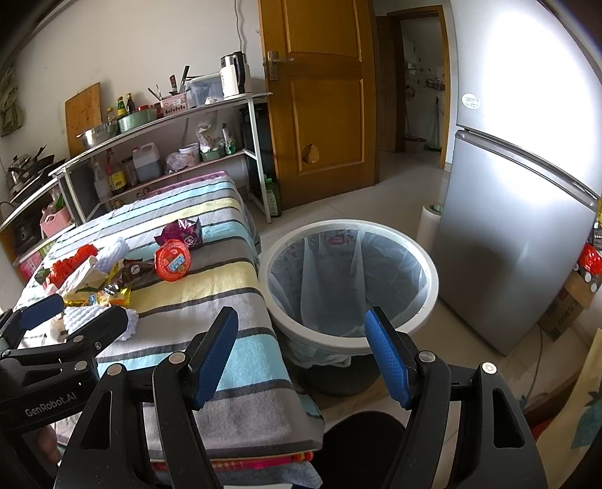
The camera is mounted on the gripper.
Seen from the camera, of point <329, 410> and point <278, 356> the further one is point <329, 410>.
Seen from the camera, of point <139, 263> and point <404, 67> the further one is point <404, 67>.
Seen from the camera, of point <237, 82> and point <420, 152> the further one is point <420, 152>.
The direct distance between point <278, 356> and point <435, 245> works out to 74.1cm.
Looking through the camera, point <435, 245> is about 71.5cm away.
The real-world distance between point <420, 152> and point <404, 67> is approximately 119.8cm.
Point <237, 82> and point <329, 410> sit about 126.1cm from each other.
